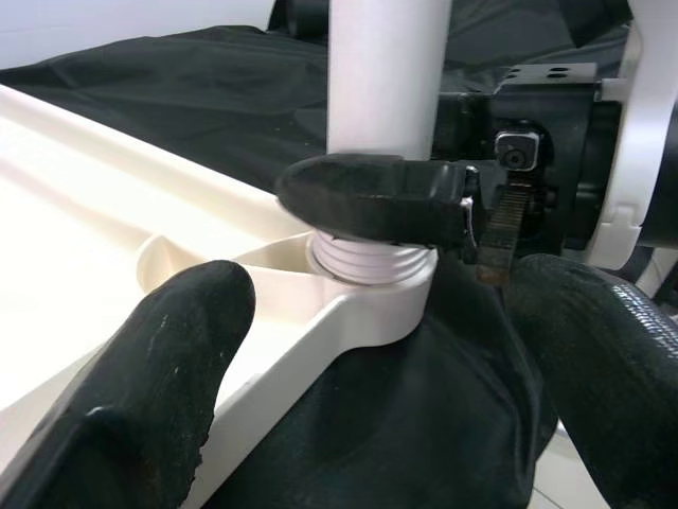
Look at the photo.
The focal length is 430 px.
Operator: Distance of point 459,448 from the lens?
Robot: 5.8 inches.
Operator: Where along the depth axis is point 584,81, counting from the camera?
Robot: 4.4 inches.
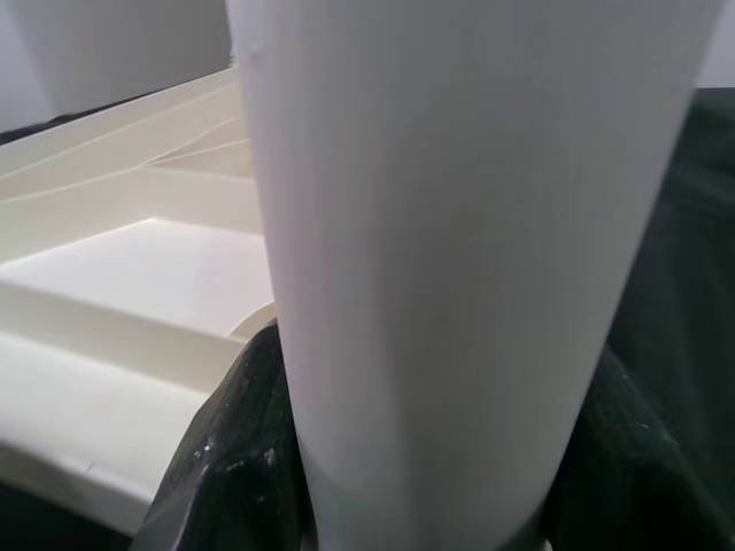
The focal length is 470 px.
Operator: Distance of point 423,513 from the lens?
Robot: 2.2 inches.
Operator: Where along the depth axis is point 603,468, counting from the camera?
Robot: 2.2 inches.
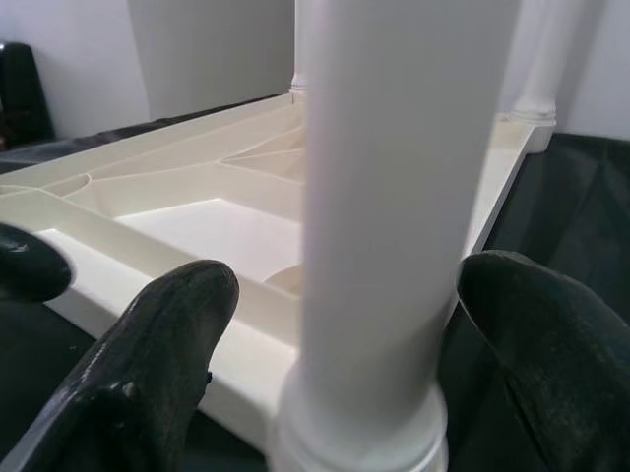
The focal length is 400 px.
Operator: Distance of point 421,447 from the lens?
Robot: 3.5 inches.
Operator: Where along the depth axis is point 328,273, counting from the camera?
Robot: 3.1 inches.
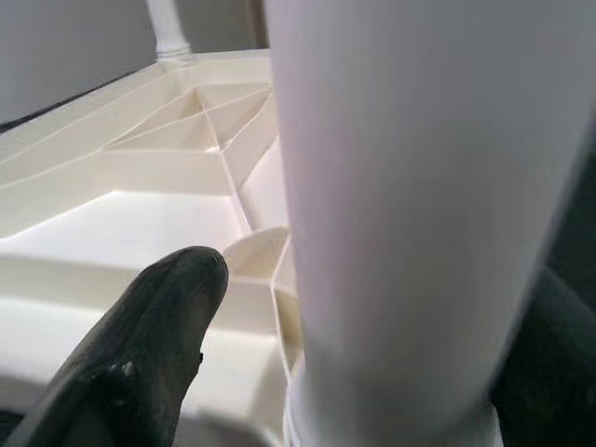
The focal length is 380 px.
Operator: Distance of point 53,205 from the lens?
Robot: 9.9 inches.
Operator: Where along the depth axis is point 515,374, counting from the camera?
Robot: 2.4 inches.
